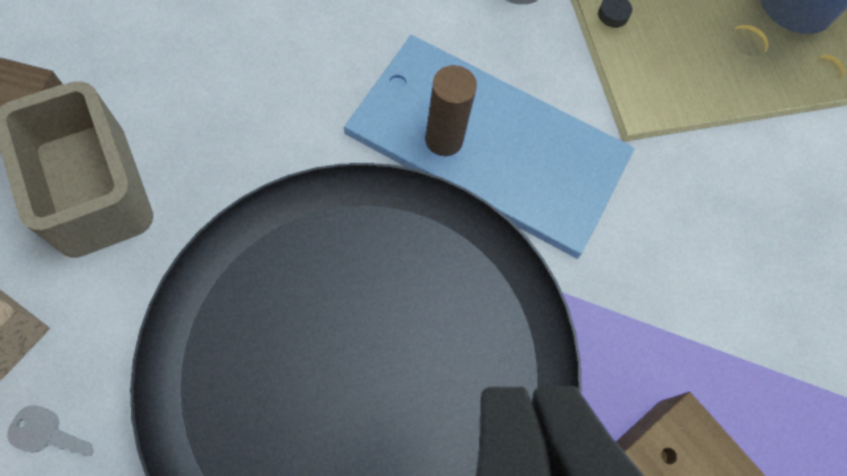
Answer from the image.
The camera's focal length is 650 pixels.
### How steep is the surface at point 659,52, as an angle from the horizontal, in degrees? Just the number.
0

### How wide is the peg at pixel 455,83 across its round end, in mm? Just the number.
23

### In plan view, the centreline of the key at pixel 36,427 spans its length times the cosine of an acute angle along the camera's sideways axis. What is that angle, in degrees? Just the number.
21

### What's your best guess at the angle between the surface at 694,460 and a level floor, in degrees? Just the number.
0

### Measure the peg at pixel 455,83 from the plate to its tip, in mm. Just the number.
55

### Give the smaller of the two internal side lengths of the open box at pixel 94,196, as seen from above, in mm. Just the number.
39

